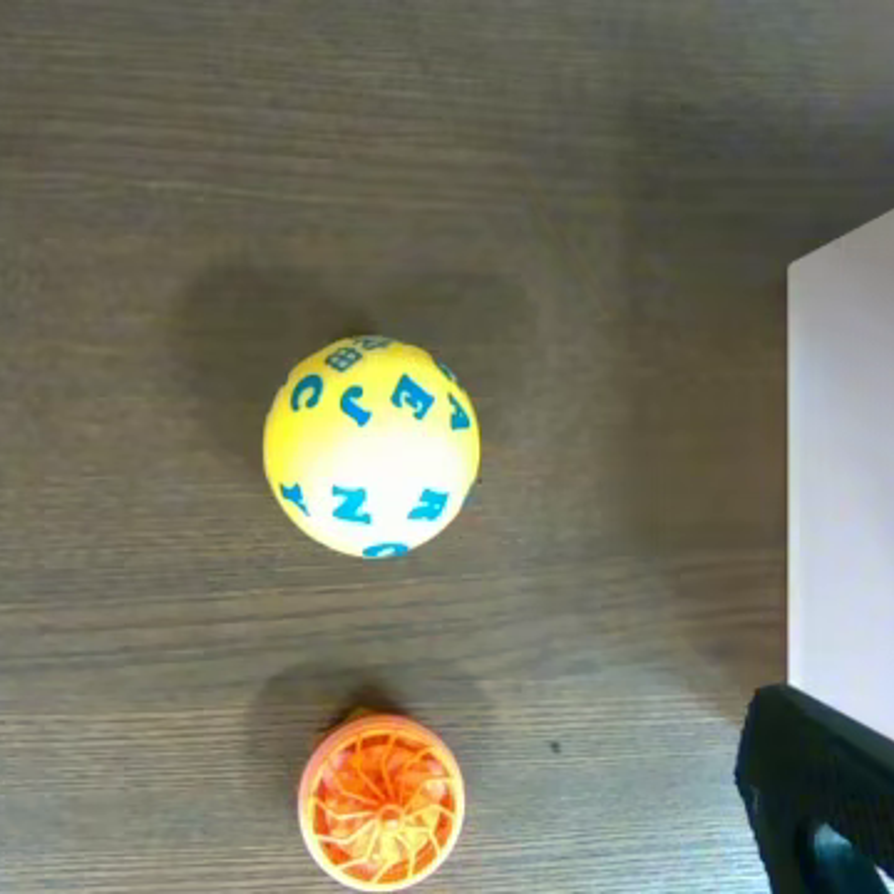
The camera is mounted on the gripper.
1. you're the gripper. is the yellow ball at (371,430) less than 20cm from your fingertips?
yes
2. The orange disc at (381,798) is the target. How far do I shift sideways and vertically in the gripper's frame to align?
0.005m to the right, 0.131m down
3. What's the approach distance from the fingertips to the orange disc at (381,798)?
approximately 0.102m
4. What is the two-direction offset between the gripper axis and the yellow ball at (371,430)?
0.002m to the right, 0.020m down
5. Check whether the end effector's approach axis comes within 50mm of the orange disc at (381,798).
no
